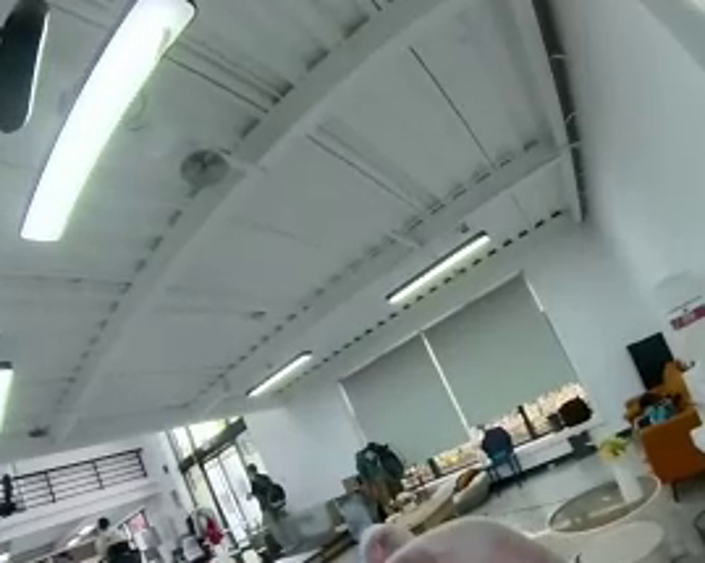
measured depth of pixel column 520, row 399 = 5.0 m
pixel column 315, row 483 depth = 6.6 m
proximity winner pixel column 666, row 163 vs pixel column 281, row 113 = pixel column 666, row 163
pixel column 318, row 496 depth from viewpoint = 6.5 m
